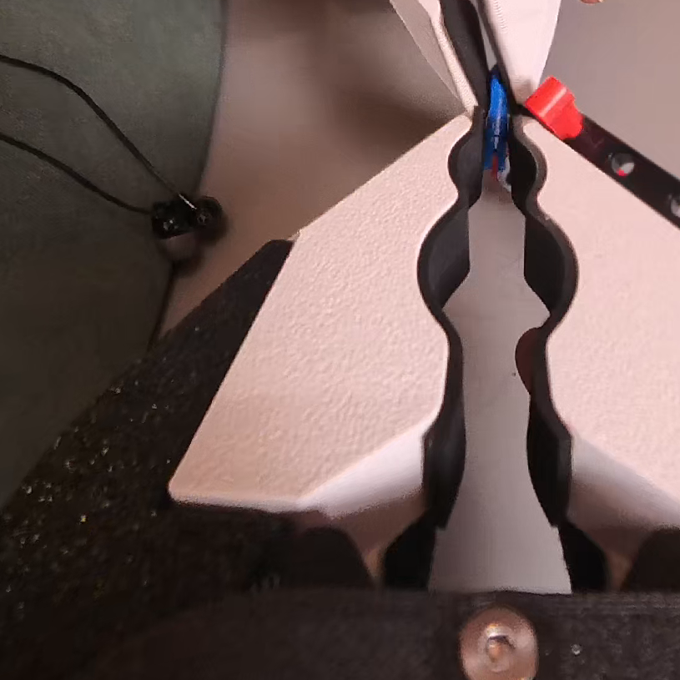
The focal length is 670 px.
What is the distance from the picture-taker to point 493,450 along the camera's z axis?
19.5 centimetres

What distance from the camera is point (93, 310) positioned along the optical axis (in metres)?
0.245

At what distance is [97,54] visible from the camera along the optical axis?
9.97 inches

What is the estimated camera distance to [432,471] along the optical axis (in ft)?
0.250

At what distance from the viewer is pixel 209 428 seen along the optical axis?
0.079 meters
